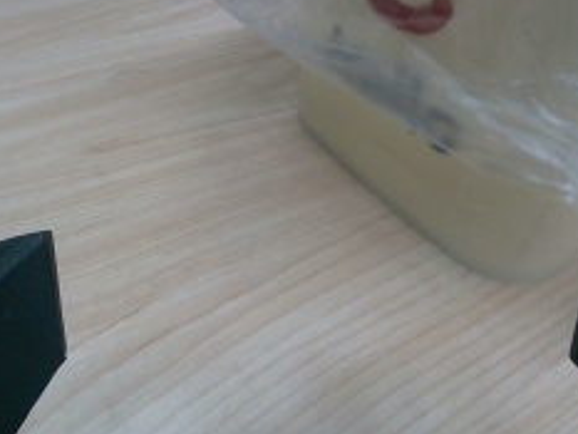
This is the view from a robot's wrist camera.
[INFO] depth at the spot at pixel (415, 16): 6.7 in
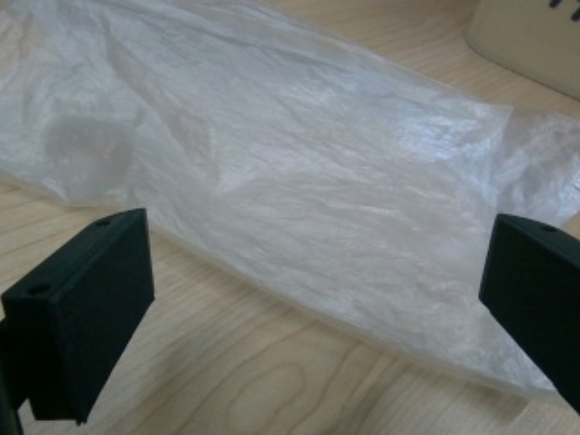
[INFO] depth at the spot at pixel (53, 323): 2.3 in
